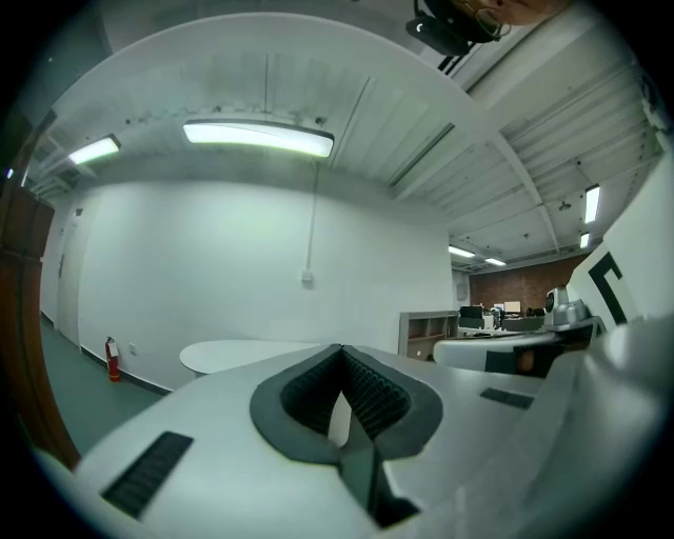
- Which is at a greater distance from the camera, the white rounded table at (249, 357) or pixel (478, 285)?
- I think pixel (478, 285).
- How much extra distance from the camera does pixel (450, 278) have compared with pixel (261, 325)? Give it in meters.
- That's about 0.72 m.
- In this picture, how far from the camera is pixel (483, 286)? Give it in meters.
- 4.52 m from the camera.
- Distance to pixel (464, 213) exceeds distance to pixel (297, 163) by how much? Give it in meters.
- The gap is 0.68 m.
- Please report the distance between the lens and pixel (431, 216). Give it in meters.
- That's 1.92 m.
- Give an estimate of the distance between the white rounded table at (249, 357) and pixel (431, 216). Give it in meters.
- Around 2.44 m, point to point.
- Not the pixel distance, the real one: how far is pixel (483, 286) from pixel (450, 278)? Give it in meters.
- Best guess: 4.65 m.
